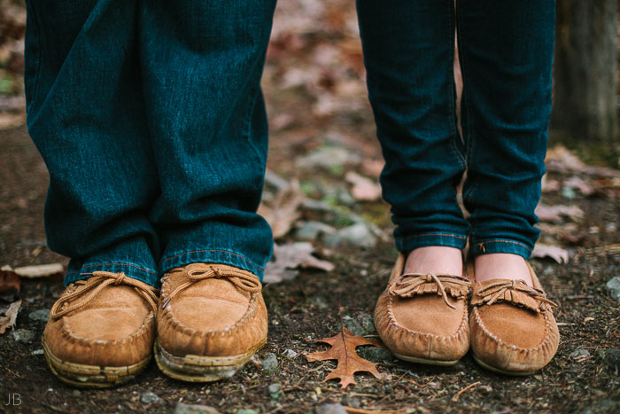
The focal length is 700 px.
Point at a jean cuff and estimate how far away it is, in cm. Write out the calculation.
Location: (212, 259)
Endpoints: (163, 258), (264, 268)
Size in the image = sqrt((264 - 163)**2 + (268 - 258)**2) = 101 px
Actual size ~ 11.0 cm
Distance from the camera = focal length * actual size / size in the image = 700 * 11.0 / 101 = 76.2 cm
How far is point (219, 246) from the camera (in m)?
0.764
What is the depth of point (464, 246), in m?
0.810
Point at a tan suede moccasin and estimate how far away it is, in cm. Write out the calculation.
Location: (209, 322)
Endpoints: (179, 378), (236, 268)
Size in the image = sqrt((236 - 179)**2 + (378 - 268)**2) = 124 px
Actual size ~ 12.3 cm
Distance from the camera = focal length * actual size / size in the image = 700 * 12.3 / 124 = 69.4 cm
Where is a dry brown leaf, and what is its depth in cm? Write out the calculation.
Location: (345, 356)
Endpoints: (308, 354), (378, 372)
Size in the image = sqrt((378 - 308)**2 + (372 - 354)**2) = 72 px
Actual size ~ 7.6 cm
Distance from the camera = focal length * actual size / size in the image = 700 * 7.6 / 72 = 73.9 cm
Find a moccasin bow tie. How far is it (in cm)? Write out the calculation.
Location: (98, 287)
Endpoints: (51, 307), (156, 289)
Size in the image = sqrt((156 - 51)**2 + (307 - 289)**2) = 107 px
Actual size ~ 10.9 cm
Distance from the camera = focal length * actual size / size in the image = 700 * 10.9 / 107 = 71.3 cm
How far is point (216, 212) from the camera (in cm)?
76.9
